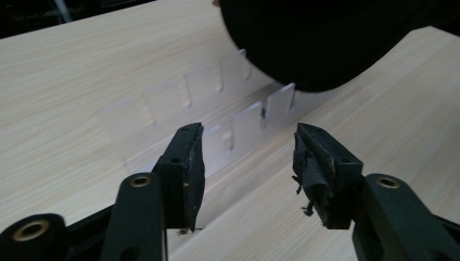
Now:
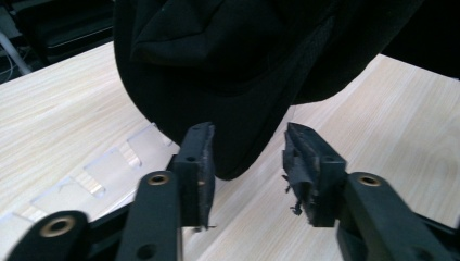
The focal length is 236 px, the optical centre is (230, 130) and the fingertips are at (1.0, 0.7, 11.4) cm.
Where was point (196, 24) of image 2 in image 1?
out of view
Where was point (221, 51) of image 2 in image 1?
out of view
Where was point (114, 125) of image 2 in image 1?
[186, 63]
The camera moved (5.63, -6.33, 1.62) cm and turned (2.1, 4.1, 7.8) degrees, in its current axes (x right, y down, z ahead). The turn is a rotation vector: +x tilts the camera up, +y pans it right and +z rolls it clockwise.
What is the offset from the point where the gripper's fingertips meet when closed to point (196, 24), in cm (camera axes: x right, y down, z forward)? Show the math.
Match in image 1: out of view, so can't triangulate
Depth ≈ 15.1 cm
Right of the camera = (x - centre x) × depth / focal length = (196 - 230) × 15.1 / 236 = -2.2 cm
Down from the camera = (y - centre y) × depth / focal length = (24 - 130) × 15.1 / 236 = -6.8 cm
From the fingertips = (right, down, depth) - fingertips = (-2.2, -6.8, 15.1) - (1.0, 0.7, 11.4) = (-3.2, -7.5, 3.7) cm
Between the fingers? no
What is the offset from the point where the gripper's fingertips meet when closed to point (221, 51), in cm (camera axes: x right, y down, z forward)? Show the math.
Match in image 1: out of view, so can't triangulate
Depth ≈ 14.7 cm
Right of the camera = (x - centre x) × depth / focal length = (221 - 230) × 14.7 / 236 = -0.6 cm
Down from the camera = (y - centre y) × depth / focal length = (51 - 130) × 14.7 / 236 = -4.9 cm
From the fingertips = (right, down, depth) - fingertips = (-0.6, -4.9, 14.7) - (1.0, 0.7, 11.4) = (-1.6, -5.6, 3.3) cm
Between the fingers? no
